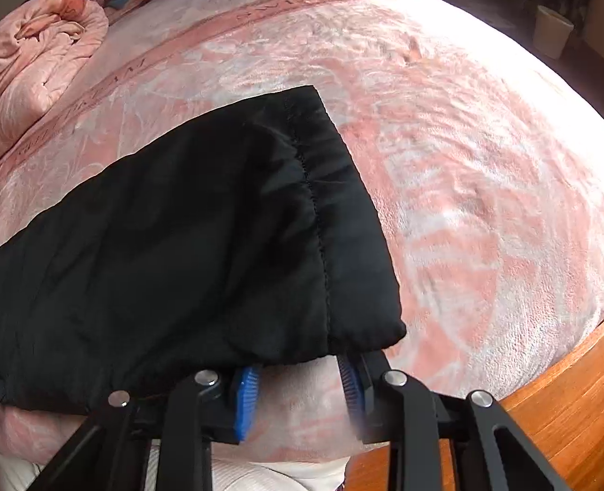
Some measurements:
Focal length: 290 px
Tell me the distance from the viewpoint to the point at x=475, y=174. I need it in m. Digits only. 0.168
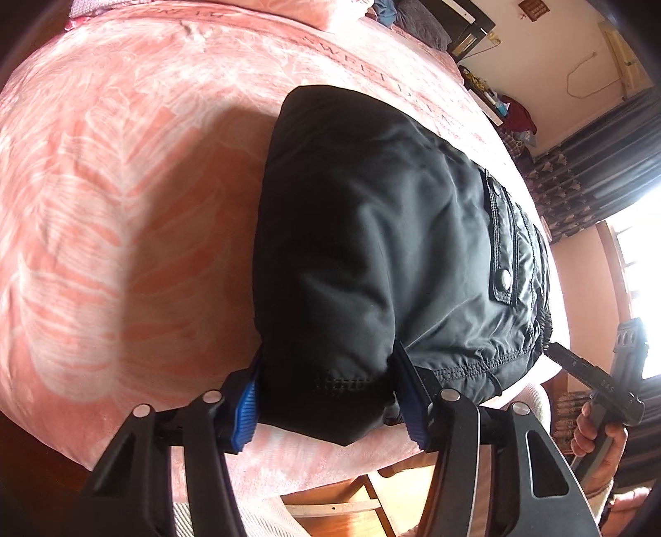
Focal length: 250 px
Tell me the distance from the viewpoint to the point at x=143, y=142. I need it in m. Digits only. 0.138
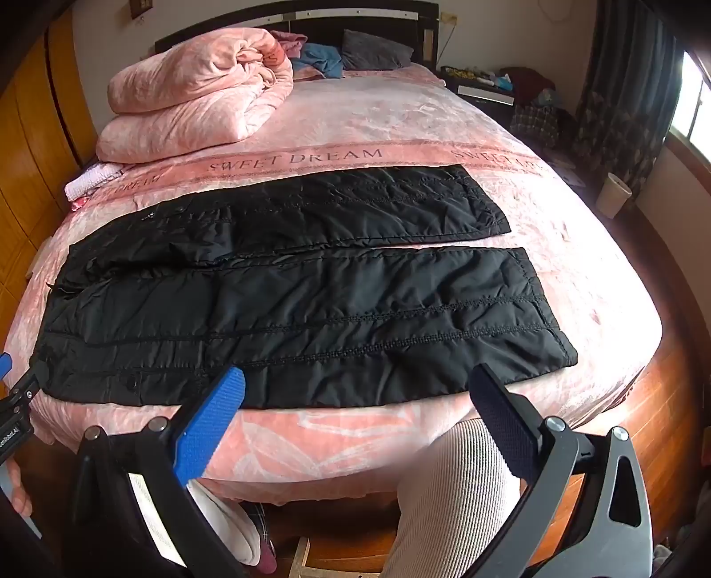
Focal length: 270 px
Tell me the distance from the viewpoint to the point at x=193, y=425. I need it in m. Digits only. 0.066
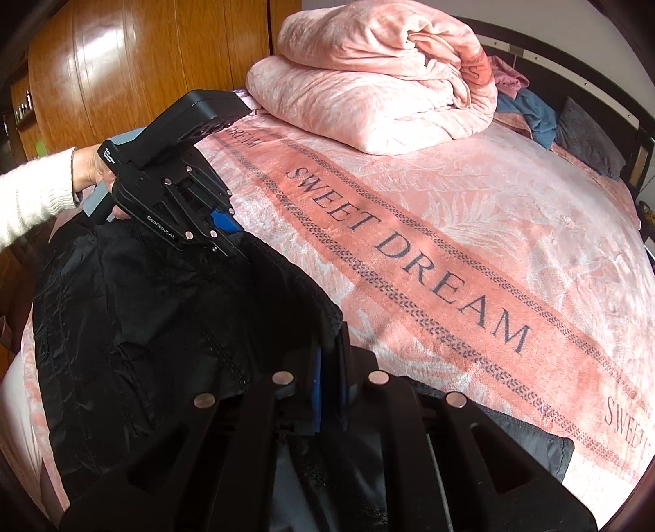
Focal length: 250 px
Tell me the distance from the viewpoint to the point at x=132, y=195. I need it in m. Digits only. 0.134
